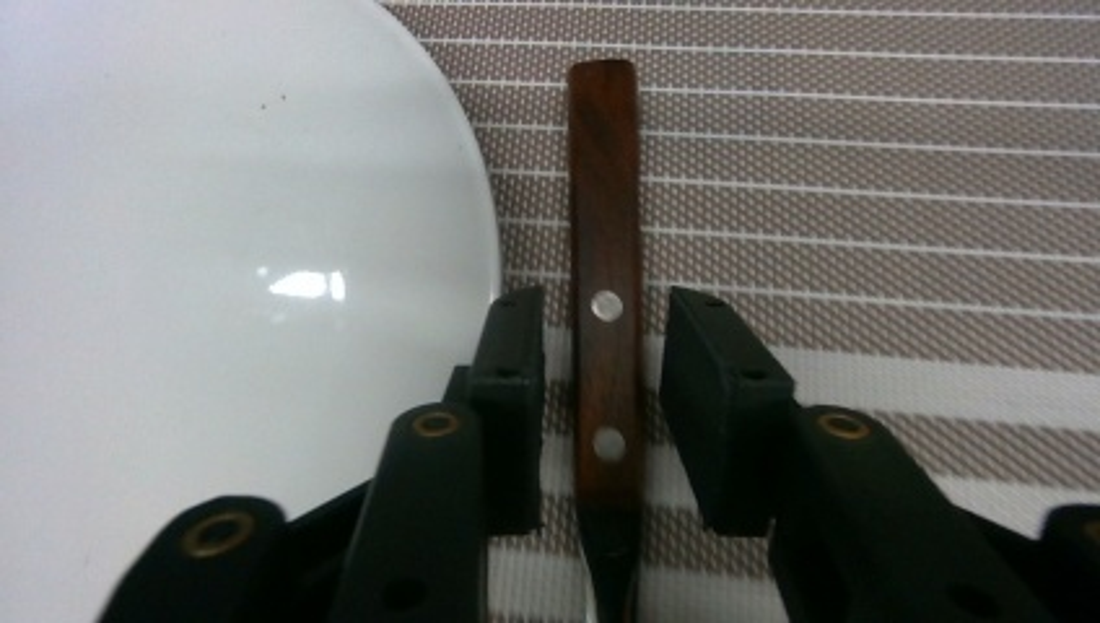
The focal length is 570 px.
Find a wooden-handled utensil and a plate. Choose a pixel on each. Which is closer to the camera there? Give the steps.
Wooden-handled utensil: pixel (605, 260), depth ≈ 9.9 cm
Plate: pixel (195, 260), depth ≈ 12.8 cm
Compare the depths: 9.9 < 12.8
Answer: wooden-handled utensil
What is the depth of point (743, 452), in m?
0.07
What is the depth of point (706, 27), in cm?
14.2
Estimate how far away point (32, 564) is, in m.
0.11
